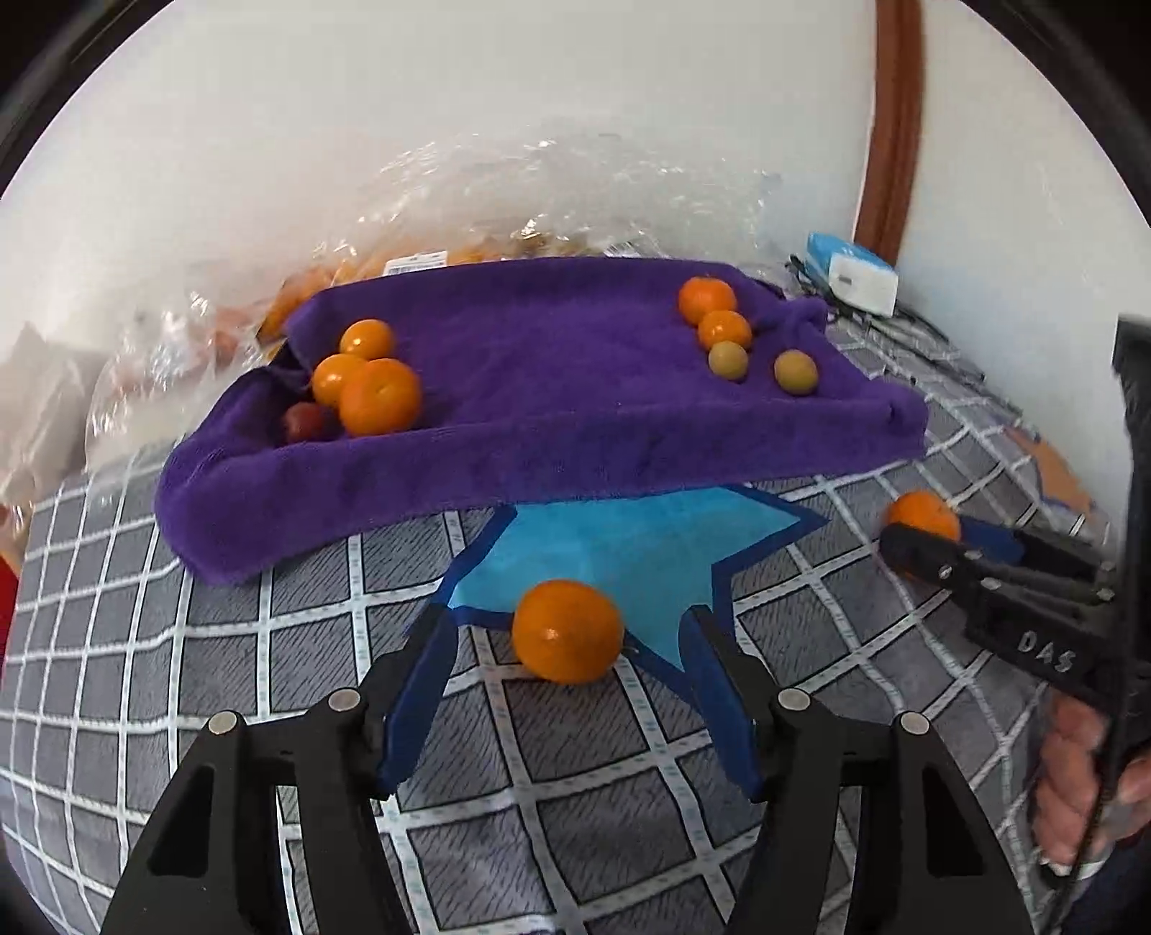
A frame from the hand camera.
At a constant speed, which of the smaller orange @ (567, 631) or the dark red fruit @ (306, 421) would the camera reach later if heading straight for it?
The dark red fruit

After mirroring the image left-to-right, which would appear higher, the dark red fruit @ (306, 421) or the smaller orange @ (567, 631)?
The dark red fruit

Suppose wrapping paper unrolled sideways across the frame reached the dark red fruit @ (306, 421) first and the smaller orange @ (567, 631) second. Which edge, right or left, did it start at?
Left

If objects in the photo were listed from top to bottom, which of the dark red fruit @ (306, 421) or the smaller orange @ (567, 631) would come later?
The smaller orange

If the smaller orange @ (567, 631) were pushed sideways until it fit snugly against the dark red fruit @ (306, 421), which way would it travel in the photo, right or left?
Left

